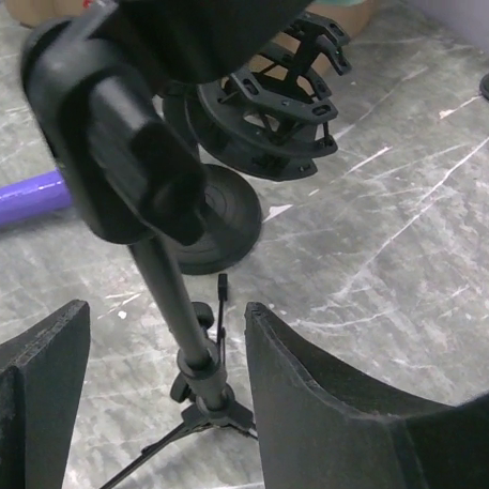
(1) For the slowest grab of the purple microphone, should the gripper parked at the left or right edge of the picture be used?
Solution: right
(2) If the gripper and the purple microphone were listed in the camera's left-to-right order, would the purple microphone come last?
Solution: no
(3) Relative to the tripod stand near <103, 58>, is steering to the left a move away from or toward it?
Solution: toward
